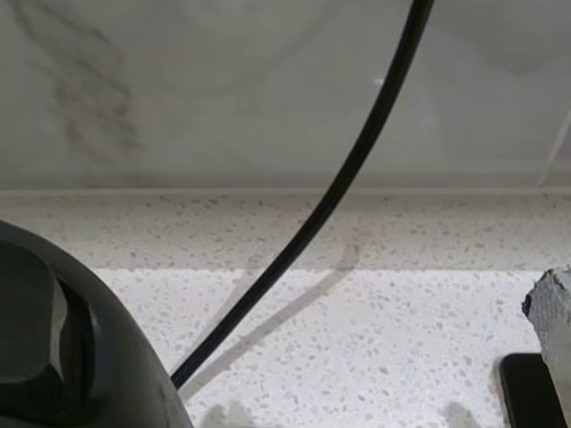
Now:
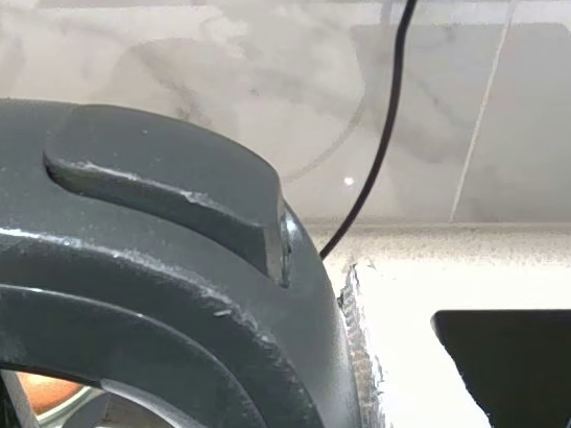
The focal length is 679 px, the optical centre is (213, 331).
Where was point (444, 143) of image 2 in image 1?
[549, 30]
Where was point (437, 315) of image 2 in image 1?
[505, 366]
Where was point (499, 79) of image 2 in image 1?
out of view
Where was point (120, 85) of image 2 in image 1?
out of view
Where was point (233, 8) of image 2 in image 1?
out of view
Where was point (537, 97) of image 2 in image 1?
out of view
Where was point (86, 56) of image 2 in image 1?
out of view
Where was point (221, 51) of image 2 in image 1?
out of view
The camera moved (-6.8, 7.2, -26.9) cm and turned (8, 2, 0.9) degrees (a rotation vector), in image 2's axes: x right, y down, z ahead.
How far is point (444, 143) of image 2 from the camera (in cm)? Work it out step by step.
Match in image 1: (549, 30)
Lens distortion: small
With the camera's turn undone = (549, 30) rotated by (-8, -2, -0.9) degrees = (501, 137)
Shift in x = 501 - 444 = 57 px
Pixels from centre = 501 - 213 = 288 px
Depth = (focal length * move right - pixels from centre * move ahead) / shift = (679 * (-6.8) - 288 * (-26.9)) / 57 = (-4617.2 - (-7747.2)) / 57 = 3130 / 57 = 54.9 cm
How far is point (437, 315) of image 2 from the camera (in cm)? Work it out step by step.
Match in image 1: (505, 366)
Lens distortion: small
With the camera's turn undone = (505, 366) rotated by (-8, -2, -0.9) degrees = (483, 457)
Shift in y = 457 - 315 = 142 px
Pixels from centre = 457 - 331 = 126 px
Depth = (focal length * move down - pixels from centre * move ahead) / shift = (679 * 7.2 - 126 * (-26.9)) / 142 = (4888.8 - (-3389.4)) / 142 = 8278.2 / 142 = 58.3 cm
